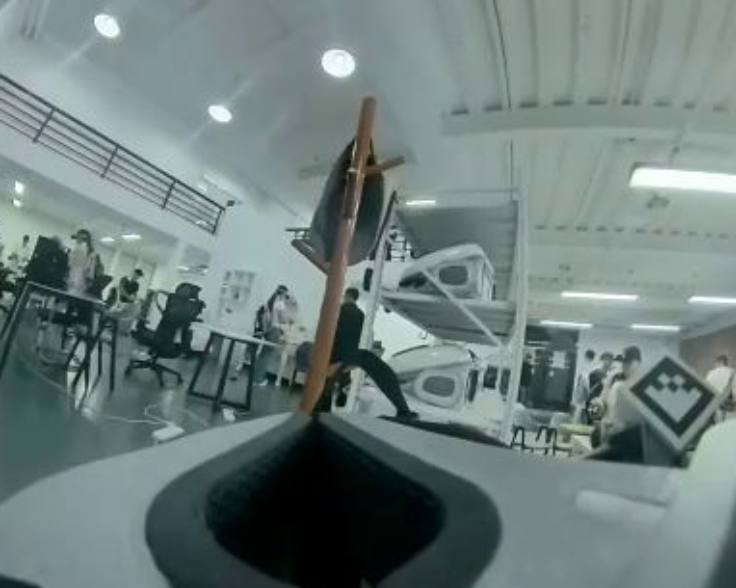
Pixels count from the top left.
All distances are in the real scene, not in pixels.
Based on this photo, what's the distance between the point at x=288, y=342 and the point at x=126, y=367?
From the point at x=288, y=342 to the point at x=126, y=367 it is 2.4 meters.
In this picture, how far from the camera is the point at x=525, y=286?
From the viewpoint of this photo, the point at x=525, y=286 is 1.0 meters away.
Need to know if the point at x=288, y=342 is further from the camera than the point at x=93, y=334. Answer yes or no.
Yes.
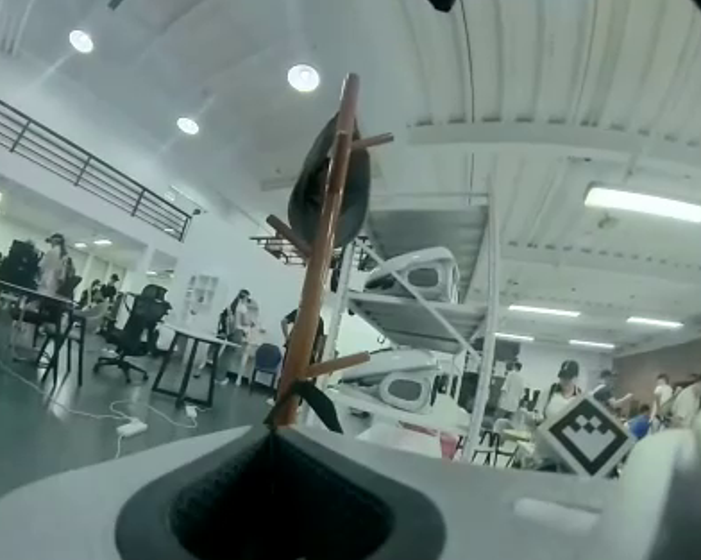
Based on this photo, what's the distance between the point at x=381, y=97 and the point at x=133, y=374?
From the point at x=381, y=97 to the point at x=133, y=374 it is 3.7 meters.
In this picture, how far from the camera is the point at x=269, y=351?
From the viewpoint of this photo, the point at x=269, y=351 is 4.1 meters away.
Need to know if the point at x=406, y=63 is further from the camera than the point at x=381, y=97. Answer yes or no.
No.
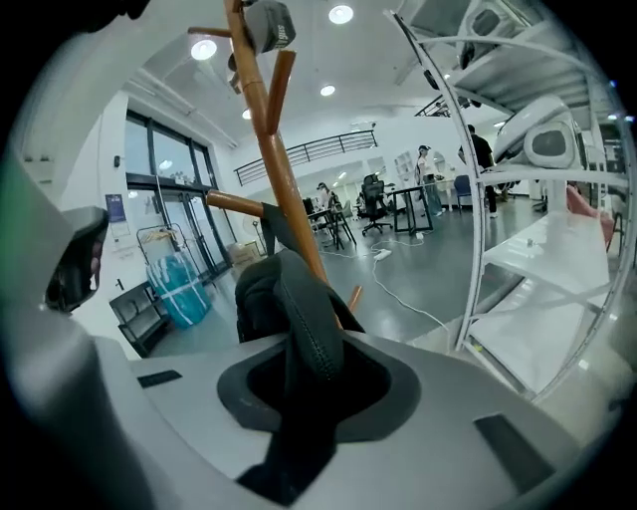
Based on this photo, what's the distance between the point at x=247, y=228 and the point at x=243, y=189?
From the point at x=247, y=228 to the point at x=243, y=189 it is 2.0 meters.
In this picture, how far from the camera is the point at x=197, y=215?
From the viewpoint of this photo, the point at x=197, y=215 is 3.3 meters away.
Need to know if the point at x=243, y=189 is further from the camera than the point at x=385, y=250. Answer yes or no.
Yes.
